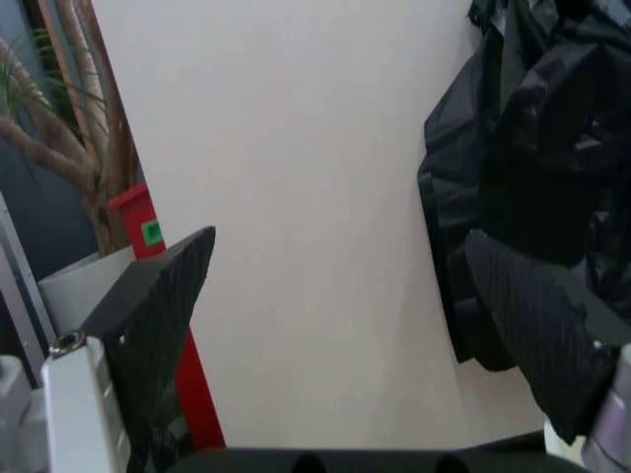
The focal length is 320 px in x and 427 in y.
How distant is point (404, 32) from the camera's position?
48.2 centimetres

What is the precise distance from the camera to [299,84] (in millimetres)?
507

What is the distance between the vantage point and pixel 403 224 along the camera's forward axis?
531 millimetres

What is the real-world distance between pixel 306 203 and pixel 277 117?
0.115 metres

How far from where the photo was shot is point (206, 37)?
1.658ft

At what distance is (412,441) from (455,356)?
170 mm

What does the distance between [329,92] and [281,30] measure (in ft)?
0.341

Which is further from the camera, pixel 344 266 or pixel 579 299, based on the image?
pixel 344 266

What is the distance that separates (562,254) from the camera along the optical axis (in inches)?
17.07

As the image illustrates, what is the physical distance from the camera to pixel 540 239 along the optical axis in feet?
1.443

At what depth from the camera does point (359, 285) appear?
1.822 feet

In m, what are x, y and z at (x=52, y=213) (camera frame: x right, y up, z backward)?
(-0.840, 0.064, -1.008)

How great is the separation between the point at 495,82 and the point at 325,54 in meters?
0.247

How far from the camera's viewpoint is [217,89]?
518 mm

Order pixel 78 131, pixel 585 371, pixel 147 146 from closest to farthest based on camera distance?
pixel 585 371 < pixel 147 146 < pixel 78 131

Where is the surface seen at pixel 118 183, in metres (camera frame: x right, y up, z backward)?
(-0.558, 0.120, -0.899)

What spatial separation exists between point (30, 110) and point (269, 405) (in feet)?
2.965

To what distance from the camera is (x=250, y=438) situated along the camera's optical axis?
2.051ft

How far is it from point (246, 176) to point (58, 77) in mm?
1018

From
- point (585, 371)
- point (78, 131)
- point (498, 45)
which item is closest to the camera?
point (585, 371)

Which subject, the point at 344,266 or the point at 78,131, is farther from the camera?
the point at 78,131

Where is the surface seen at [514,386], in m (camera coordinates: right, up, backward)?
(0.357, -0.197, -0.567)

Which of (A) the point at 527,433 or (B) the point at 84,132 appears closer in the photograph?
(A) the point at 527,433
